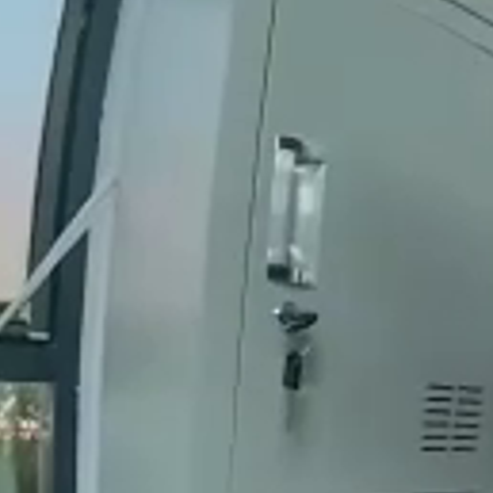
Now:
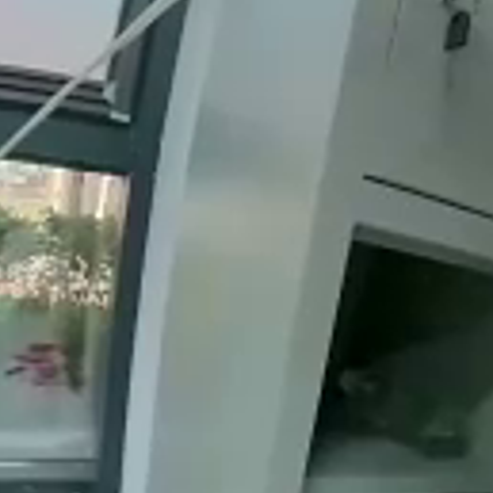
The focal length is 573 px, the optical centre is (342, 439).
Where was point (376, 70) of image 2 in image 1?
[225, 414]
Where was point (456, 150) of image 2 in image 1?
[314, 458]
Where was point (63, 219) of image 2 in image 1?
out of view
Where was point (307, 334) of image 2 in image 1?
out of view
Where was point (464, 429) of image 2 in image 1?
out of view
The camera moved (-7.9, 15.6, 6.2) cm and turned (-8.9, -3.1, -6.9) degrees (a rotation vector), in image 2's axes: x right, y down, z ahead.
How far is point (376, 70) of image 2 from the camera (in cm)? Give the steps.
Same point in image 1: (225, 414)
Lens distortion: too large to triangulate
Depth ≈ 34.6 cm
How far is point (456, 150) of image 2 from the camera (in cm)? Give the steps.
Same point in image 1: (314, 458)
Lens distortion: too large to triangulate
Depth ≈ 39.3 cm
